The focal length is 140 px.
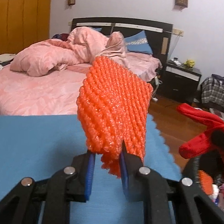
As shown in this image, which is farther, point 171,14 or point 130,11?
point 130,11

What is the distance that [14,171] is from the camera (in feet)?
0.814

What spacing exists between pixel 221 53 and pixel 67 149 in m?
2.265

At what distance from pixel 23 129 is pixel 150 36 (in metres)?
2.096

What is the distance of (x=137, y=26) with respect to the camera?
6.221 feet

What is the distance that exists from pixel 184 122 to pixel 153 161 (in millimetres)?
1284

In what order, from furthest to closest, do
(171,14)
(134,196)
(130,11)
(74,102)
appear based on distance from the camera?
1. (130,11)
2. (171,14)
3. (74,102)
4. (134,196)

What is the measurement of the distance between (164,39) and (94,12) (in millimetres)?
1407

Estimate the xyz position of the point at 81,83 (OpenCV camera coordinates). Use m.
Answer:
(-0.184, -0.177, 0.838)

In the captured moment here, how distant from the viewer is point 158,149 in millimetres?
366

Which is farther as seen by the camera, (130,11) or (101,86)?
(130,11)

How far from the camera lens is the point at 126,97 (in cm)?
14.5

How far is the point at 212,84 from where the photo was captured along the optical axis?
1.519 m

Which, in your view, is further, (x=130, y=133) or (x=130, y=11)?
(x=130, y=11)

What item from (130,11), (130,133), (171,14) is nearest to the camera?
(130,133)

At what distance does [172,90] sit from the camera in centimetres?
176.8

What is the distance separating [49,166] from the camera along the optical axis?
283mm

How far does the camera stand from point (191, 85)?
5.259ft

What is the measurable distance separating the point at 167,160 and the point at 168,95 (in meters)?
1.657

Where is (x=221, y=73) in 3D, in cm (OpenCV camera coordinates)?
(164.9, -57.2, 156.8)

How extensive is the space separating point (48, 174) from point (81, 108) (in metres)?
0.226

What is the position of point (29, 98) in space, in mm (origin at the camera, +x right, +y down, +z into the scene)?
(-407, -65, 607)

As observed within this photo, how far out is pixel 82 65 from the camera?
3.875 ft
